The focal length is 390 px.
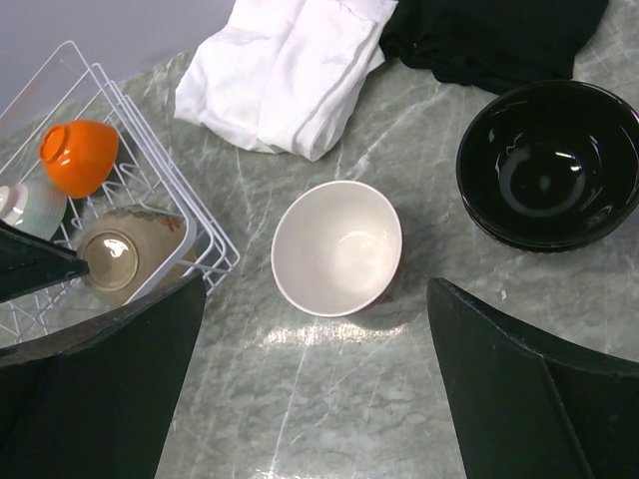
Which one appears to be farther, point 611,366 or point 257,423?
point 257,423

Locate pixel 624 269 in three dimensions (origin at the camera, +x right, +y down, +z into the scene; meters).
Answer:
(0.221, 0.024, 0.288)

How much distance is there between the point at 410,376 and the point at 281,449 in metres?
0.138

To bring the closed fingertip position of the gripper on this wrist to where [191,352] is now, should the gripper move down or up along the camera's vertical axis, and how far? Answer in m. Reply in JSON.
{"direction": "down", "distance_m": 0.022}

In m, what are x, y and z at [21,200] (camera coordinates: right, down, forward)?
(-0.419, -0.051, 0.532)

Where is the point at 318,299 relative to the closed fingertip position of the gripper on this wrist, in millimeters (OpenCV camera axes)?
(-2, 35, 188)

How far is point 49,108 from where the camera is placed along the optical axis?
707 mm

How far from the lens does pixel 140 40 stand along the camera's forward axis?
0.580 metres

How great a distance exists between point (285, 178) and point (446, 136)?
0.584 ft

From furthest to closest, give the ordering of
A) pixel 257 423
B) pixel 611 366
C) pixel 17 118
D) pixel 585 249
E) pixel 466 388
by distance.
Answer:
pixel 17 118
pixel 257 423
pixel 585 249
pixel 466 388
pixel 611 366

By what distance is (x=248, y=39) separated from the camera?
471 mm

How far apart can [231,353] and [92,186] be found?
31.9 cm

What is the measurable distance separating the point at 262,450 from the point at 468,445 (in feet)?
1.011

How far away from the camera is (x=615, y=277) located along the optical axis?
289mm

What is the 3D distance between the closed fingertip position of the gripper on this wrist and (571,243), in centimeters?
18.2

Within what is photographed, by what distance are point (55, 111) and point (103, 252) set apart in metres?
0.501

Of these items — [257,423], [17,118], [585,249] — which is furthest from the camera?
[17,118]

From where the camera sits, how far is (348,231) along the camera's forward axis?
0.373 m

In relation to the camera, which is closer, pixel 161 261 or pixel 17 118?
pixel 161 261

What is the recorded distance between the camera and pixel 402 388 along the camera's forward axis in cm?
32.7

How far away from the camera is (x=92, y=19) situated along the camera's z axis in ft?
1.783

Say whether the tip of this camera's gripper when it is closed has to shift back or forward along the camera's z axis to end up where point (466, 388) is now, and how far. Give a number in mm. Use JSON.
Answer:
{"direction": "back", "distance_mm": 43}

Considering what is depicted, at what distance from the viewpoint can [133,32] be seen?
56.6 centimetres

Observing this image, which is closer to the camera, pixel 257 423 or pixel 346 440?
pixel 346 440

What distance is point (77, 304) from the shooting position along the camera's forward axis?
0.525 meters

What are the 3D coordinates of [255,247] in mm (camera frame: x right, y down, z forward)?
(-79, 12, 431)

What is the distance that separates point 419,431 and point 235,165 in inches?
13.77
